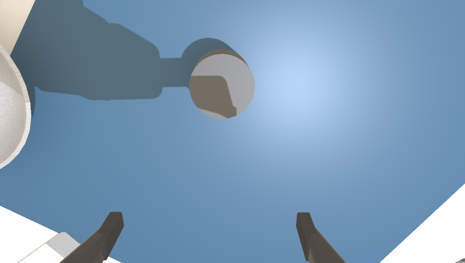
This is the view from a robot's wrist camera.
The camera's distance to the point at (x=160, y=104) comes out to 22.8 cm.
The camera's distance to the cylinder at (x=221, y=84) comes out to 19.4 cm.
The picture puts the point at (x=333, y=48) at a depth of 21.9 cm.
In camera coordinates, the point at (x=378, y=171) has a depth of 25.7 cm.
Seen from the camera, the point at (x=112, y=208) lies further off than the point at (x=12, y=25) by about 5.4 cm.
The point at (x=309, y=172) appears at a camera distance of 25.5 cm.
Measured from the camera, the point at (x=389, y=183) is 26.2 cm away.
